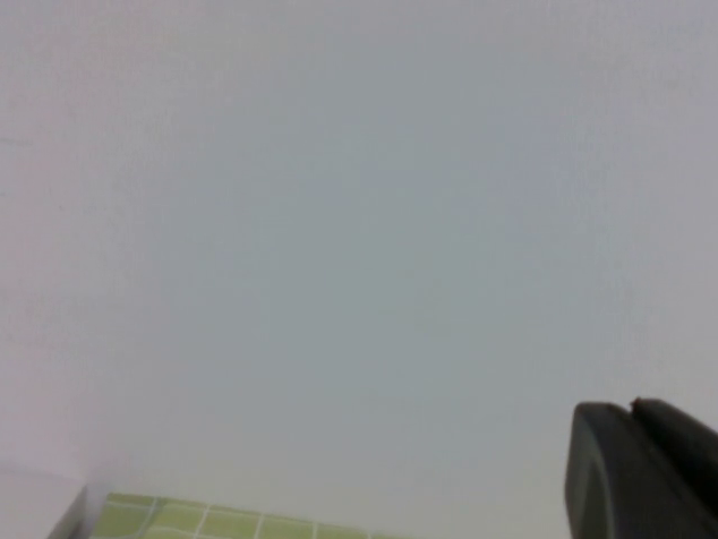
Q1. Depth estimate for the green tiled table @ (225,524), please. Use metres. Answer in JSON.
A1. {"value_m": 0.581}

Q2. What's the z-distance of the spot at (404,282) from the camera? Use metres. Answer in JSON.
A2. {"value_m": 0.551}

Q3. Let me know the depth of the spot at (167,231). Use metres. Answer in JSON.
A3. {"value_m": 0.550}

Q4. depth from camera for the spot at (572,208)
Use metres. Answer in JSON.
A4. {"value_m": 0.532}

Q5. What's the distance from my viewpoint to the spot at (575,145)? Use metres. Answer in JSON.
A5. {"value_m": 0.521}

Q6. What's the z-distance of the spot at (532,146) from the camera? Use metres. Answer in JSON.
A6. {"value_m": 0.521}

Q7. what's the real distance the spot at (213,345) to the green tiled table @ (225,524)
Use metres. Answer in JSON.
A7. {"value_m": 0.152}

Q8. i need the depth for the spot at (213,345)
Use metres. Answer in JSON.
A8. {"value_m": 0.571}

